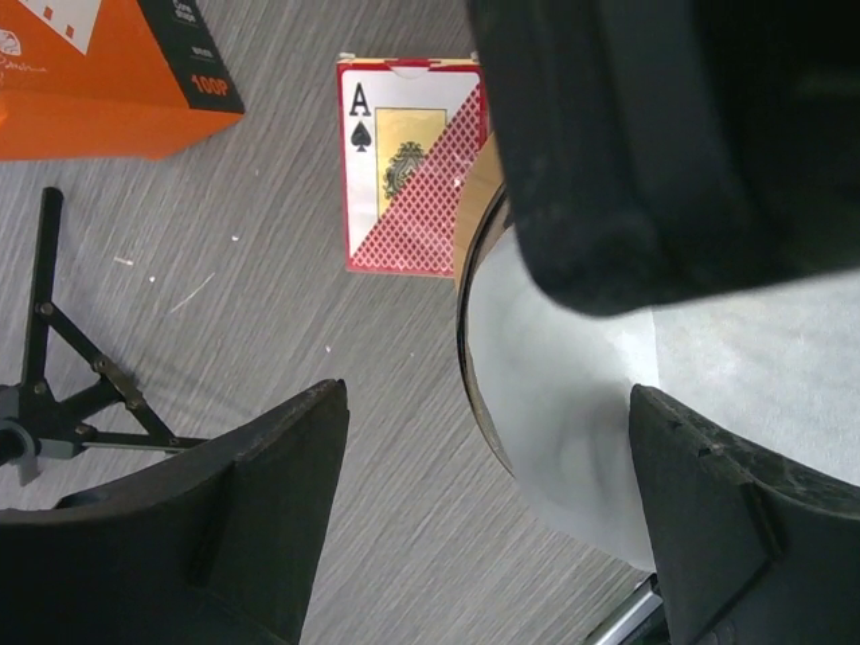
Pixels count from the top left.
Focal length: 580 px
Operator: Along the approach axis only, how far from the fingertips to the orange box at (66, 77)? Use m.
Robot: 0.090 m
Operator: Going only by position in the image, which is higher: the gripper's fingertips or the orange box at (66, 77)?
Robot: the orange box at (66, 77)
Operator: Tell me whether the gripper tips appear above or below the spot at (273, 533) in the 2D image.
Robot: above
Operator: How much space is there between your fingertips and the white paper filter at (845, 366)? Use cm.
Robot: 8.5 cm
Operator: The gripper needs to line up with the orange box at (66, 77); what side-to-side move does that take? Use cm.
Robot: 13.0 cm left
